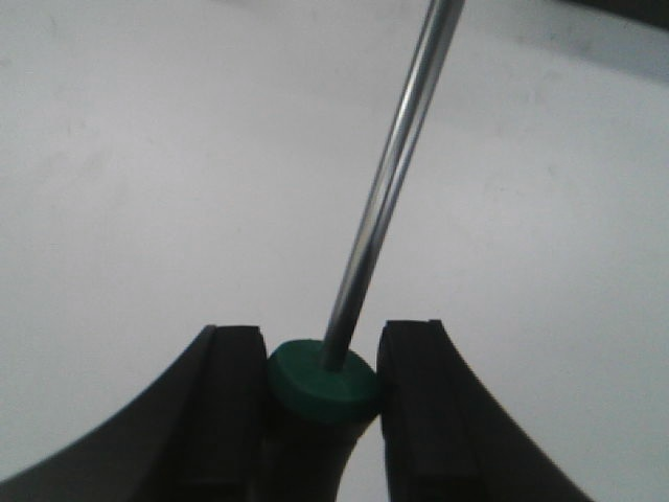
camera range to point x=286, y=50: 39.8 centimetres
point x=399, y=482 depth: 7.9 centimetres
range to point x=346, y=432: 9.7 centimetres
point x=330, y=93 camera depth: 39.4 centimetres
